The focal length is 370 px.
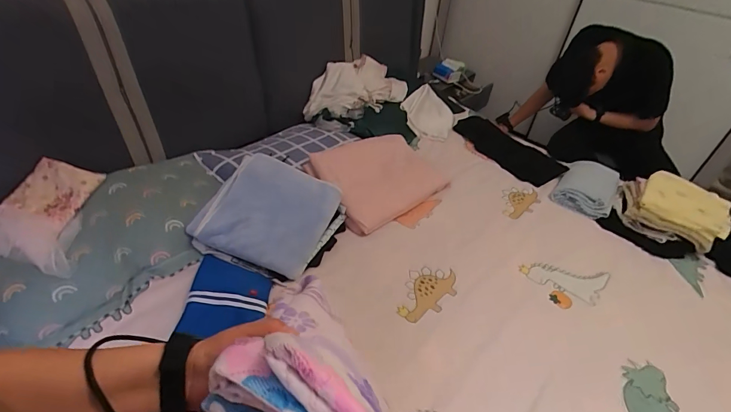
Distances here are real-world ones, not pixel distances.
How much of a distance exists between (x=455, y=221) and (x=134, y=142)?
110.6 cm

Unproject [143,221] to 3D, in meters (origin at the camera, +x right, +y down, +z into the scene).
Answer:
(-0.609, 0.044, 1.029)

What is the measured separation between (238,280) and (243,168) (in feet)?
1.177

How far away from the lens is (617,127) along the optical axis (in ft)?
5.662

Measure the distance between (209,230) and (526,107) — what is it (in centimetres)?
143.6

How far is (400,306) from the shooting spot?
101.6 cm

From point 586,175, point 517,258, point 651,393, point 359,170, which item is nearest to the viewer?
point 651,393

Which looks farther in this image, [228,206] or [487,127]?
[487,127]

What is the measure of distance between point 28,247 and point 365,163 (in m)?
0.971

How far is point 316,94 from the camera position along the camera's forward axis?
160.4cm

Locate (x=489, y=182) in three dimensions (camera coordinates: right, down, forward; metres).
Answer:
(0.479, -0.089, 1.451)

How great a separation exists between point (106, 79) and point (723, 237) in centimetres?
200.2

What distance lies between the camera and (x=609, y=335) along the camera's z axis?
100.3cm

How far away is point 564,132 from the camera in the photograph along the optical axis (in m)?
1.811

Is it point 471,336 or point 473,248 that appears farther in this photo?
point 473,248

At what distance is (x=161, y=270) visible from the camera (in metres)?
1.009

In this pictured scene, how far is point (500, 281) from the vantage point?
43.11 inches

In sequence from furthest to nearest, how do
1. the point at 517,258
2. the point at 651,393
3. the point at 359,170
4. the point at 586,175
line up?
the point at 586,175 → the point at 359,170 → the point at 517,258 → the point at 651,393

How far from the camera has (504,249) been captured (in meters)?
1.206

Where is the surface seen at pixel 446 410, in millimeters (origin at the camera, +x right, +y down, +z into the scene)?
(181, 457, 838)

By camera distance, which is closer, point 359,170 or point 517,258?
point 517,258

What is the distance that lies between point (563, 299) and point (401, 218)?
537 millimetres

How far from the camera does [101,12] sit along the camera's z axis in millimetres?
1059
